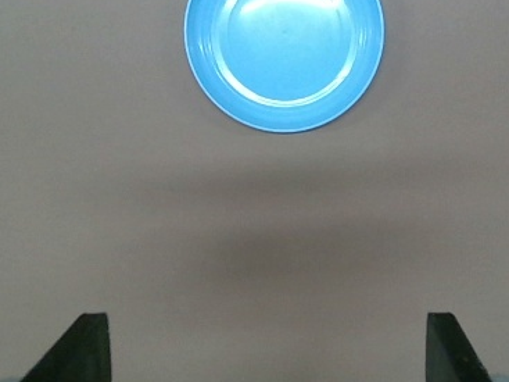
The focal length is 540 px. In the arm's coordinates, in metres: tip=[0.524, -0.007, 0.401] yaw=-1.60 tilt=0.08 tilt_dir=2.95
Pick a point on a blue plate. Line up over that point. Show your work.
Blue plate: at (286, 32)
Spot straight below the gripper: (298, 119)
Gap right in the image ~ -0.012 m
Gap up in the image ~ 0.088 m
Image right, in the arm's axes = (cos(yaw), sin(yaw)) = (cos(-1.60), sin(-1.60)) = (-0.029, -1.000)
Image up, in the arm's axes = (-sin(yaw), cos(yaw)) = (1.000, -0.029)
Move = gap right * image right + gap up * image up = -0.012 * (-0.029, -1.000) + 0.088 * (1.000, -0.029) = (0.088, 0.009) m
Goal = tip + move = (0.524, -0.007) + (0.088, 0.009) = (0.612, 0.002) m
Length of the move = sqrt(0.088**2 + 0.009**2) = 0.088 m
Lined up before the move (within 0.02 m)? 0.088 >= 0.02, so no
